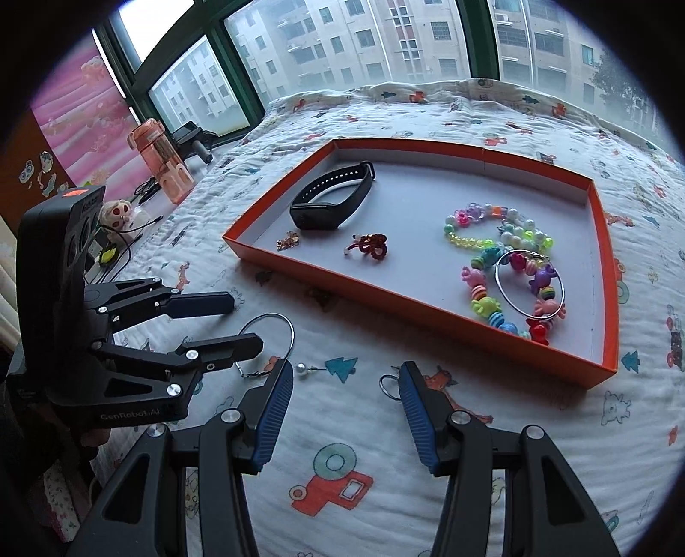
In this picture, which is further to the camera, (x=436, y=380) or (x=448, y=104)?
(x=448, y=104)

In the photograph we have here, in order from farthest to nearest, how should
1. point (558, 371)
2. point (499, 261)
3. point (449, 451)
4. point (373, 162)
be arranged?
point (373, 162) → point (499, 261) → point (558, 371) → point (449, 451)

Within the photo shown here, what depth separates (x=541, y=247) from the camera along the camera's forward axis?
146mm

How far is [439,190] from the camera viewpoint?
0.724ft

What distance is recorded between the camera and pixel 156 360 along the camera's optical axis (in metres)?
0.111

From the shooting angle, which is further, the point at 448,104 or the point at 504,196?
the point at 448,104

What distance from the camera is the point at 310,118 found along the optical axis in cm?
46.6

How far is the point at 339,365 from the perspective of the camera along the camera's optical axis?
151mm

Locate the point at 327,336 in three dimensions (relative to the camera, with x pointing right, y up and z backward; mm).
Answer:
(-11, -25, -166)

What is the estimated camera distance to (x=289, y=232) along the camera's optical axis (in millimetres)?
240

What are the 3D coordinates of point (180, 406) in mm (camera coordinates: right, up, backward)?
(-77, -52, -98)

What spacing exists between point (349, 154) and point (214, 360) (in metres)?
0.279

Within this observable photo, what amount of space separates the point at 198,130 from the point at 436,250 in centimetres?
80.6

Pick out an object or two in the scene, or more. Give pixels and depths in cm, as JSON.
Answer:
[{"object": "orange tray", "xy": [385, 295], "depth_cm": 13.8}]

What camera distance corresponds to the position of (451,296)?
15.5 cm

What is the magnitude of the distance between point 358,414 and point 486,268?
0.123m

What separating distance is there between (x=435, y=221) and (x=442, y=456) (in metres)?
0.178

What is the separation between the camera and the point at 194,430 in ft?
0.222
